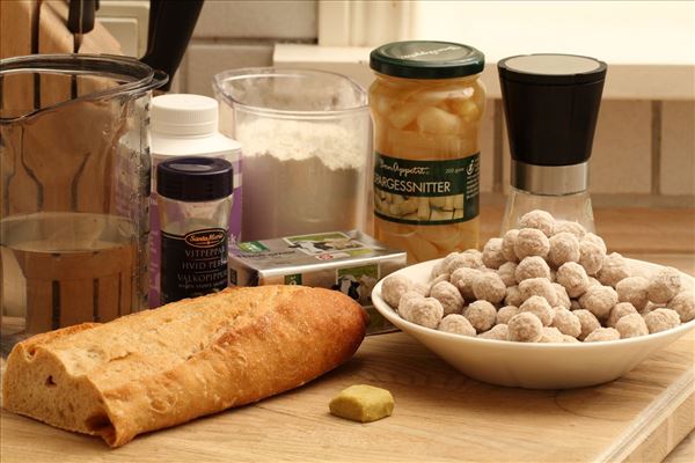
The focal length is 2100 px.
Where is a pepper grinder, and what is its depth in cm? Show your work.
Location: (550, 134)
Endpoints: (548, 211), (550, 53)
Size in the image = sqrt((550 - 548)**2 + (211 - 53)**2) = 158 px
Real size ~ 9.4 cm
Depth = focal length * real size / size in the image = 2100 * 9.4 / 158 = 124.9 cm
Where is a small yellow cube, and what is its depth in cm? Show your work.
Location: (363, 403)
Endpoints: (328, 405), (393, 403)
Size in the image = sqrt((393 - 328)**2 + (405 - 403)**2) = 65 px
Real size ~ 3.5 cm
Depth = focal length * real size / size in the image = 2100 * 3.5 / 65 = 113.1 cm
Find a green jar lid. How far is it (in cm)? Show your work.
Location: (426, 59)
Endpoints: (370, 59), (484, 60)
Size in the image = sqrt((484 - 370)**2 + (60 - 59)**2) = 114 px
Real size ~ 6.9 cm
Depth = focal length * real size / size in the image = 2100 * 6.9 / 114 = 127.1 cm
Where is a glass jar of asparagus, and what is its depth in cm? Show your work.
Location: (425, 147)
Endpoints: (425, 43), (428, 258)
Size in the image = sqrt((428 - 425)**2 + (258 - 43)**2) = 215 px
Real size ~ 13.0 cm
Depth = focal length * real size / size in the image = 2100 * 13.0 / 215 = 127.0 cm
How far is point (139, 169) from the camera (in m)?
1.216
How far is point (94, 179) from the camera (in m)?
1.201
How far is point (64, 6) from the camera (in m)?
1.340
